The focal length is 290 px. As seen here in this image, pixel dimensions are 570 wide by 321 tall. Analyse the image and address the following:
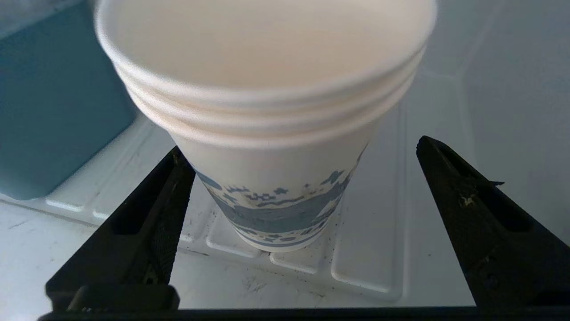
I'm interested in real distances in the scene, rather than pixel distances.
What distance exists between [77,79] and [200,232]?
9.8 cm

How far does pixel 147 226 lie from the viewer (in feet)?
0.25

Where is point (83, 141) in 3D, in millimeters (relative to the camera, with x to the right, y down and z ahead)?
(-112, -10, 158)

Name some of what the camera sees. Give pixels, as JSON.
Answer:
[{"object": "cup", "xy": [266, 133]}]

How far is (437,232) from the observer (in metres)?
0.14

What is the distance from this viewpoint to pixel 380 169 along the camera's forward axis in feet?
0.51

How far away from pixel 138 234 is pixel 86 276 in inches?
0.54

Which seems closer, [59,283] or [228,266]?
[59,283]

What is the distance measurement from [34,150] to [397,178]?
180mm

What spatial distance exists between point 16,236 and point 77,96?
0.253ft

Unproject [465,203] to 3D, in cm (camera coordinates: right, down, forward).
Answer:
(5.6, 1.3, 9.0)

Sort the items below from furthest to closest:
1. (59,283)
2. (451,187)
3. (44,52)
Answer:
1. (44,52)
2. (451,187)
3. (59,283)

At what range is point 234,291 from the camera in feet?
0.42

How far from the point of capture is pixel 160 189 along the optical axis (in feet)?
0.30

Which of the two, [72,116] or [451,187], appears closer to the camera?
[451,187]

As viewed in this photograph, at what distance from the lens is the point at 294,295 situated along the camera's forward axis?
4.96 inches

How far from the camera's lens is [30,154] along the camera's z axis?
136 mm

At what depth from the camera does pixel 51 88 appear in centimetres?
13.4
